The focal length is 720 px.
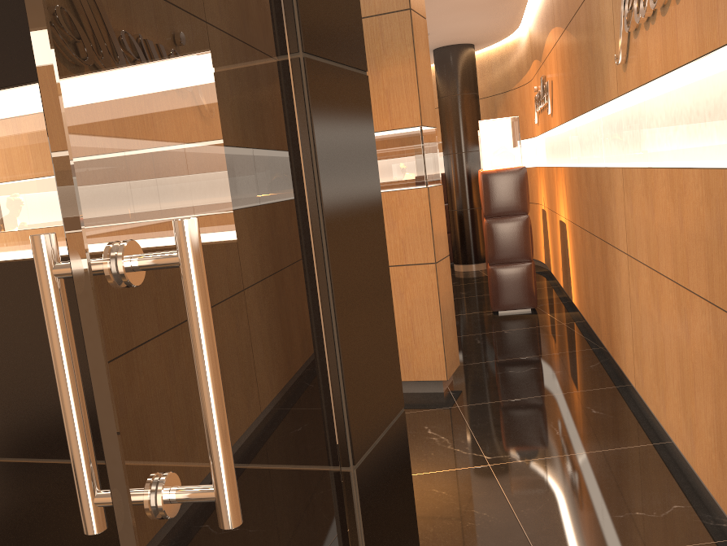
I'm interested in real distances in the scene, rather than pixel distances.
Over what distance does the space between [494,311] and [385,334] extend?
5.85 meters

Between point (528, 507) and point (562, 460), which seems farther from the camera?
point (562, 460)

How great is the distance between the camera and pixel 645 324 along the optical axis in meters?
3.95

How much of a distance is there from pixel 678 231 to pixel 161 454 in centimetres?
287

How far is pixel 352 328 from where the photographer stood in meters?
1.61

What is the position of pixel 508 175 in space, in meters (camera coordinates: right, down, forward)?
(1.47, -0.98, 7.28)

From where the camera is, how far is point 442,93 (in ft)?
34.9

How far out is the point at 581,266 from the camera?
20.9 ft

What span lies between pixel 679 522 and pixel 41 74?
3.07 meters

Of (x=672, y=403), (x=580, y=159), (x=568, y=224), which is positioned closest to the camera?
(x=672, y=403)

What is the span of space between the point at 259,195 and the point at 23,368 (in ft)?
3.34

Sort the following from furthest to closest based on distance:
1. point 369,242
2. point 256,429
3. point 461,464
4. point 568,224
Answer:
1. point 568,224
2. point 461,464
3. point 369,242
4. point 256,429

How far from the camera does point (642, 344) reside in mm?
4054

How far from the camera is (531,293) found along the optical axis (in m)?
7.41

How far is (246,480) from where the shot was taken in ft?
3.24

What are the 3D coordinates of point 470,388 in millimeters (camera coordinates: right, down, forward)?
(762, 823, 5108)

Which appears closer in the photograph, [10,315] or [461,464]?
[10,315]

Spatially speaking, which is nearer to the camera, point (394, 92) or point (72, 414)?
point (72, 414)

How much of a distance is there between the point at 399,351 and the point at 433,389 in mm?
365

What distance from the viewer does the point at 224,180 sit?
1.01 metres

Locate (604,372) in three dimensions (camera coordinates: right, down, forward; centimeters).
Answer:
(173, 71, 512)

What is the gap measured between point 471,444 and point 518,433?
0.30 meters

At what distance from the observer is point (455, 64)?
10478mm
